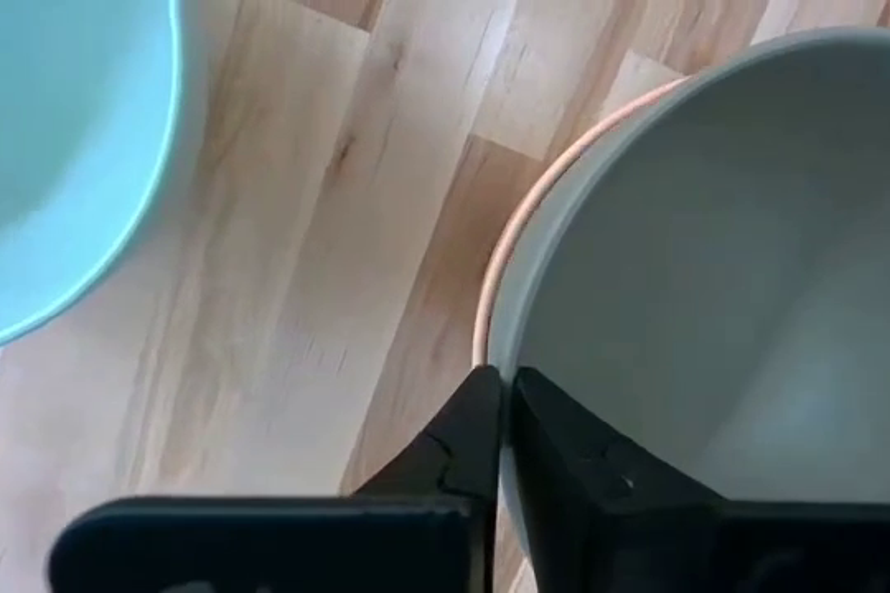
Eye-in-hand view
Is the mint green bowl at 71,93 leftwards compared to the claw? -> yes
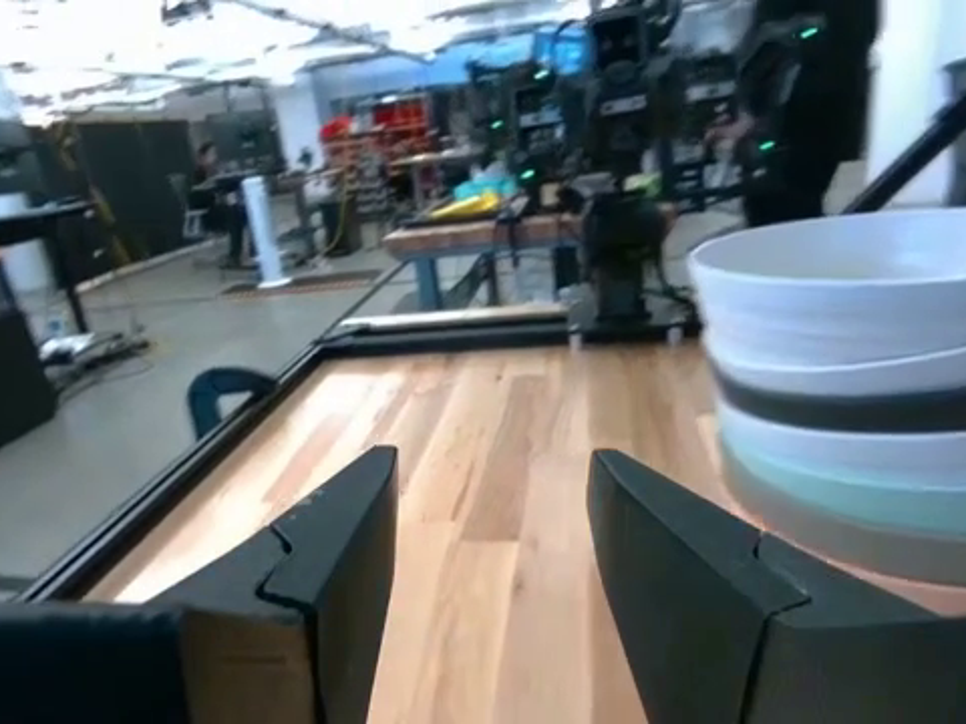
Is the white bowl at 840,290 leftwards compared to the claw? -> no
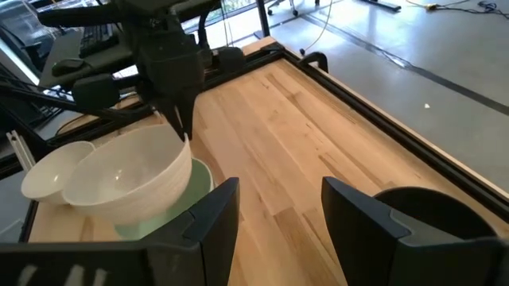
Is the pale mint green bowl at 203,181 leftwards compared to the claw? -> yes
